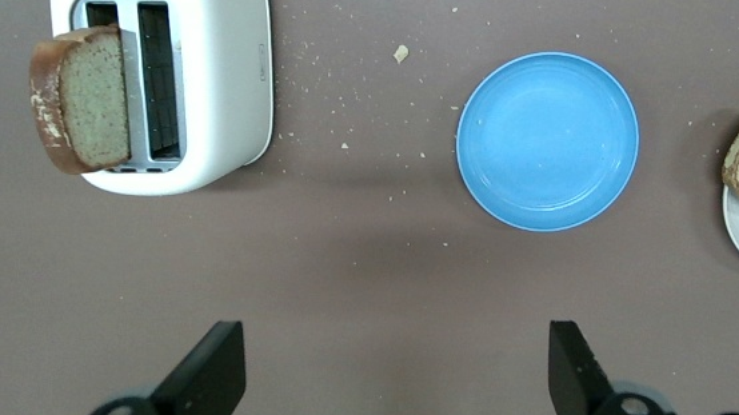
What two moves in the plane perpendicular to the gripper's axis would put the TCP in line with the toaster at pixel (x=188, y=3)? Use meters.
Left: 0.182 m, up: 0.146 m.

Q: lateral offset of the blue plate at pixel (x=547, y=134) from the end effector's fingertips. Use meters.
Right: 0.140 m.

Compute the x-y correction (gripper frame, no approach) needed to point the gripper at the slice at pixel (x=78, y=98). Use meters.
Left: 0.241 m, up: 0.072 m.

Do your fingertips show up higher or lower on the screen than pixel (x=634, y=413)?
Higher.

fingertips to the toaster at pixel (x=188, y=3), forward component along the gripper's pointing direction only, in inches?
Roughly 10.1 in.

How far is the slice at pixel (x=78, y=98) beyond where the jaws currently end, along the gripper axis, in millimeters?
Roughly 206 mm.

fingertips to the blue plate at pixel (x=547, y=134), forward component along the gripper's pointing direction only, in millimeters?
Roughly 418 mm.

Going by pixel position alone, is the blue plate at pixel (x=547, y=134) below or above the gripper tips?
Above.

